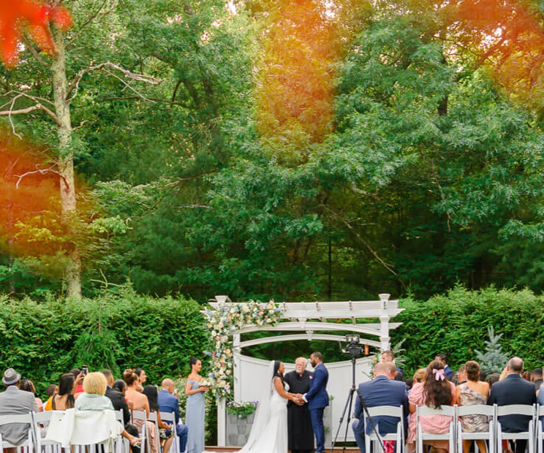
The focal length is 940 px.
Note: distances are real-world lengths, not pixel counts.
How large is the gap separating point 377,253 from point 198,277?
15.8 feet

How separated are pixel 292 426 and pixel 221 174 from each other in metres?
8.66

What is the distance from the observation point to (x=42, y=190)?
81.5 inches

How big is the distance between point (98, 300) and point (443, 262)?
9828 millimetres

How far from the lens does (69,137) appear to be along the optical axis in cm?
771

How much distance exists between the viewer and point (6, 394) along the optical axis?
11.6 m

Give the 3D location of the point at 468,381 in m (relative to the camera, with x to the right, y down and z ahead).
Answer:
(2.53, 2.00, 12.01)

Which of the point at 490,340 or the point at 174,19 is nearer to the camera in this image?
the point at 174,19

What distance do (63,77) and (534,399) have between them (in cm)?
866

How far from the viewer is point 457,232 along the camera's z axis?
78.4ft

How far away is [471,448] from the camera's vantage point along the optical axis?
1285 cm

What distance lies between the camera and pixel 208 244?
76.4 ft

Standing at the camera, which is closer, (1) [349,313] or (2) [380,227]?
(1) [349,313]

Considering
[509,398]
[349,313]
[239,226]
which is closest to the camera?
[509,398]

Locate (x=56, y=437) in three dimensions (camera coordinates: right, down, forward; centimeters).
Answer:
(-266, 261, 1159)

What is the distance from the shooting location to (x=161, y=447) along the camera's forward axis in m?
14.1

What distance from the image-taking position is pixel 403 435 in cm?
1185

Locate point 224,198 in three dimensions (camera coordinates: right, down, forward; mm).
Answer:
(-1146, -672, 22538)

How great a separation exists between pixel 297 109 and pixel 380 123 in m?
1.81

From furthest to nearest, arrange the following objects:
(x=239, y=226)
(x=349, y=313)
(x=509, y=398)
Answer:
1. (x=239, y=226)
2. (x=349, y=313)
3. (x=509, y=398)

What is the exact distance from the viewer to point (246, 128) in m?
21.0

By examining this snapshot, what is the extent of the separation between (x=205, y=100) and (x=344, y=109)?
4.06 m

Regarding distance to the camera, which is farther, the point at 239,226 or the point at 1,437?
the point at 239,226
